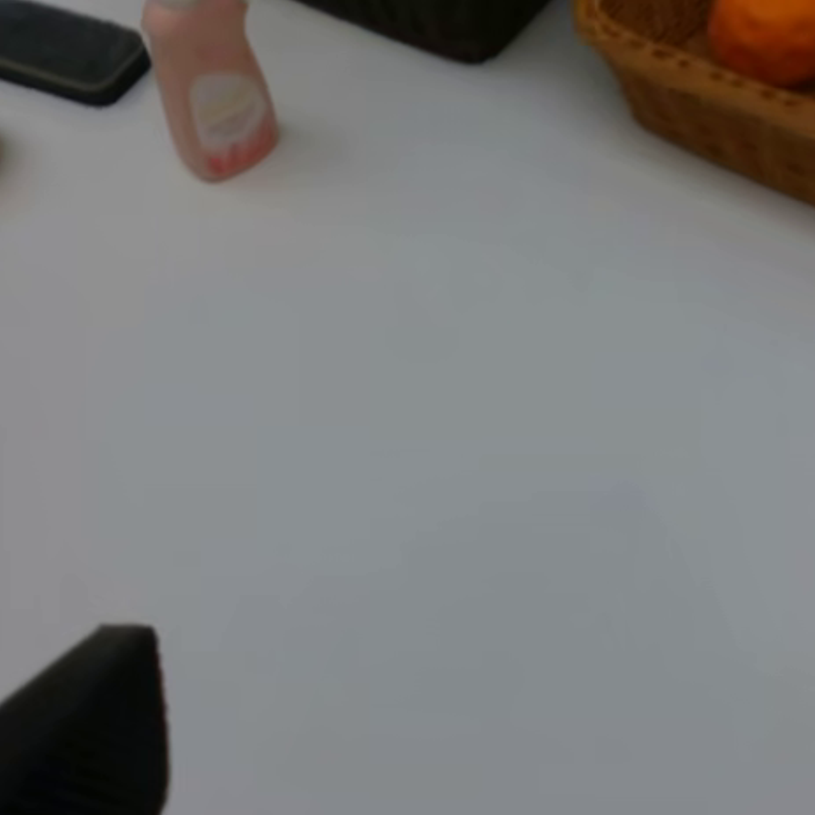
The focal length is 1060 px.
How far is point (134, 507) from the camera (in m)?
0.43
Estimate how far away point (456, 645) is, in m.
0.39
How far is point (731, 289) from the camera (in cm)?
49.3
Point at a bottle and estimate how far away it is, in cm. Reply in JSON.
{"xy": [219, 106], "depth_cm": 52.1}
